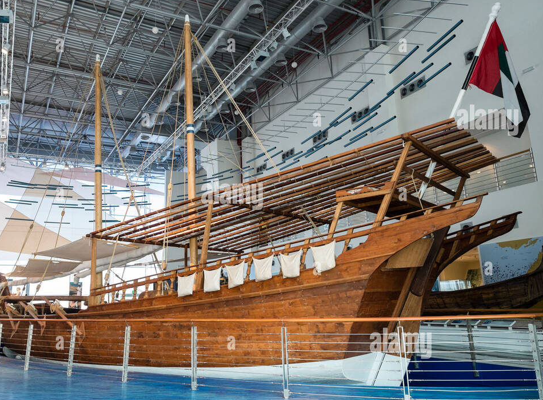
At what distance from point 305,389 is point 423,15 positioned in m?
8.70

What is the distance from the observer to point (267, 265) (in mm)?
5287

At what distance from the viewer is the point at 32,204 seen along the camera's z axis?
625 inches

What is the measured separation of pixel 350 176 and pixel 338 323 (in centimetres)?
207

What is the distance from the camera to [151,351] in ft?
19.4

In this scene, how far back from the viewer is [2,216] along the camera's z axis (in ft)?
49.6

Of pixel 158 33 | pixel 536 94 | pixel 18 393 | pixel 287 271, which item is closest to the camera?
pixel 18 393

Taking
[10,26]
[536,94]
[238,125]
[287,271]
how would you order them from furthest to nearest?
[238,125] → [10,26] → [536,94] → [287,271]

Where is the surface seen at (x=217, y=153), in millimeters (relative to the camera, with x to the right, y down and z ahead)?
(-2108, -1785, 15721)

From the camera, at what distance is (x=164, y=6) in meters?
10.8

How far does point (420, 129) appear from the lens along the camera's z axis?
15.2 feet

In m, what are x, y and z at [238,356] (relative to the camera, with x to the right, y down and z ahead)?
(-0.44, 2.05, 5.24)

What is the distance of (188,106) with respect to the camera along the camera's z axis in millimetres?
7846

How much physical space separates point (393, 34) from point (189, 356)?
29.6 ft

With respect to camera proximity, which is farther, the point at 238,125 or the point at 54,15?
the point at 238,125

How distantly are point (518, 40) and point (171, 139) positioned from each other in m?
11.0

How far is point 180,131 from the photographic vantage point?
15.2m

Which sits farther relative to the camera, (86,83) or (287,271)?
(86,83)

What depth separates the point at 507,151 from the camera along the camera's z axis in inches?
370

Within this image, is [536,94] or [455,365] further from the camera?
[536,94]

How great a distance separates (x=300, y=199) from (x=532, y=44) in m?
5.03

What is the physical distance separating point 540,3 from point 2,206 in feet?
57.0

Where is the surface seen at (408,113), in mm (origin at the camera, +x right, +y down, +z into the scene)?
(3108, -1956, 9853)
